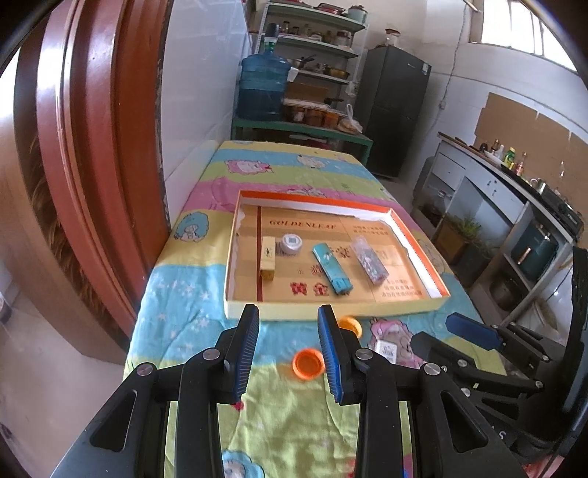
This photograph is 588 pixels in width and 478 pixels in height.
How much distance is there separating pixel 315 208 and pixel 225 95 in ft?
2.00

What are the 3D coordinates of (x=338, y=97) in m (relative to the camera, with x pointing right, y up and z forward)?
(0.532, 1.684, 2.028)

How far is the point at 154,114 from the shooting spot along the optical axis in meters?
0.20

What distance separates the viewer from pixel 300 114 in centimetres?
110.1

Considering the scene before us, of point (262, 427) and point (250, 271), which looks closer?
point (262, 427)

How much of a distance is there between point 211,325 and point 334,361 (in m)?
0.17

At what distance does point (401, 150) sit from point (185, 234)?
250.7cm

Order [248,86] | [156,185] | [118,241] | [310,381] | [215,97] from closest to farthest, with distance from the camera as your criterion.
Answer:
[310,381] → [118,241] → [156,185] → [215,97] → [248,86]

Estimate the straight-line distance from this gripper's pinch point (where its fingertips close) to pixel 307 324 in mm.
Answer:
115

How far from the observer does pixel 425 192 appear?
1522mm

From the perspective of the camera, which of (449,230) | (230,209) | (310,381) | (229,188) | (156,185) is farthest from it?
(449,230)

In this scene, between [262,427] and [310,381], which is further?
[310,381]

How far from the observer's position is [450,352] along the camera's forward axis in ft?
0.35

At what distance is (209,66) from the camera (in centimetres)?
36.0

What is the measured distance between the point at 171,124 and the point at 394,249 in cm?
40.9

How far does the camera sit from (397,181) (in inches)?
90.88

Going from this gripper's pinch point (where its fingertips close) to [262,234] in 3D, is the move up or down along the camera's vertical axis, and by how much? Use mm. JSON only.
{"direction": "up", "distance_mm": 62}

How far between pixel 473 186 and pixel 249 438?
5.630ft

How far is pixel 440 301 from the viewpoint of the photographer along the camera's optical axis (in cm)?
26.1

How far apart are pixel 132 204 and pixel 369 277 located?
0.32 metres

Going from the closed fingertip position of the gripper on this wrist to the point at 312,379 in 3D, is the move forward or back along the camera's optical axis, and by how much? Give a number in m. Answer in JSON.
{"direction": "forward", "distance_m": 0.061}

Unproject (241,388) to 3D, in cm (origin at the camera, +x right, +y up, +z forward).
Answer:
(-1.7, -5.0, 7.1)

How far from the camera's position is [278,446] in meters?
0.14

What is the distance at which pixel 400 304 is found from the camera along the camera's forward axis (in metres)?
0.24

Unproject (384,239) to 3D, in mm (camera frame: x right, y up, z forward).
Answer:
(170, 22, 382)

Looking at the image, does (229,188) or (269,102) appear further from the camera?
(269,102)

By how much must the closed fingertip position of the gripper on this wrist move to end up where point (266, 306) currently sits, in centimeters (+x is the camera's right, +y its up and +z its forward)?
(-2.2, -1.7, 8.2)
